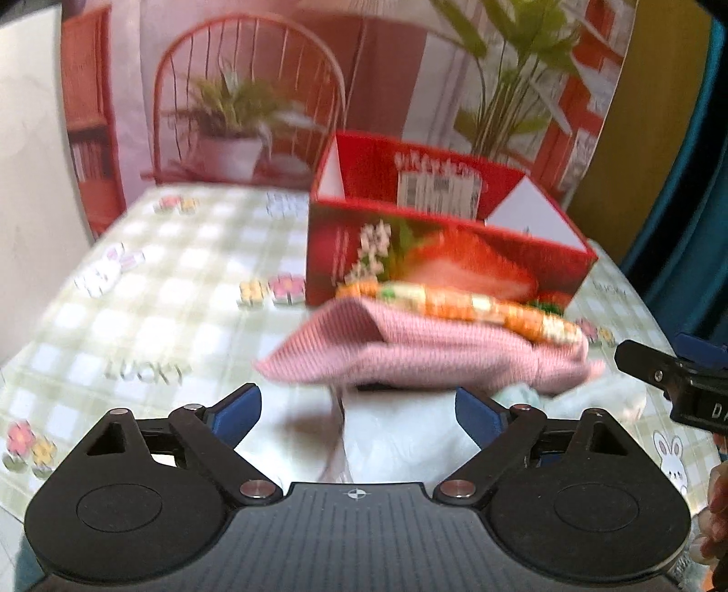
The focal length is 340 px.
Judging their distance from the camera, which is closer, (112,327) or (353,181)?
(112,327)

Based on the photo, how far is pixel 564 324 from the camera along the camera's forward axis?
23.1cm

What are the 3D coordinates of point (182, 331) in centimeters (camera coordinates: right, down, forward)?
(-17.7, 2.4, 31.3)

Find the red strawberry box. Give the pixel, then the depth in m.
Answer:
[445, 256], 0.307 m

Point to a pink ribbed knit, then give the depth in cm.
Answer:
(409, 346), 20.5 cm

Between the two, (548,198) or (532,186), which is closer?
(548,198)

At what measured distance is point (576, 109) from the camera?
474mm

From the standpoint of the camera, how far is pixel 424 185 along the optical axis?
478 millimetres

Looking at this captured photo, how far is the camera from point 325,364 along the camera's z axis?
0.700 feet

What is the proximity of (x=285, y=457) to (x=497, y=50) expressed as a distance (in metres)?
0.668

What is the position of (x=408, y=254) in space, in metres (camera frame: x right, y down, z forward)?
(0.047, -0.049, 0.308)

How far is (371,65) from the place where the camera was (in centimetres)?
46.7

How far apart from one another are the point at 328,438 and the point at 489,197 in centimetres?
42.4

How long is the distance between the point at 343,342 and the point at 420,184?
0.347 m

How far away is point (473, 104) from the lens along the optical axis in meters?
0.520

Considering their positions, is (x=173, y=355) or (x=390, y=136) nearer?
(x=173, y=355)

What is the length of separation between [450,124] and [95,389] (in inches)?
26.43

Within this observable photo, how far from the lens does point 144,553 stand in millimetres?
36

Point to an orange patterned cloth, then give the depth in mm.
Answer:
(460,307), 217 mm

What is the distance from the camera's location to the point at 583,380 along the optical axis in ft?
0.791
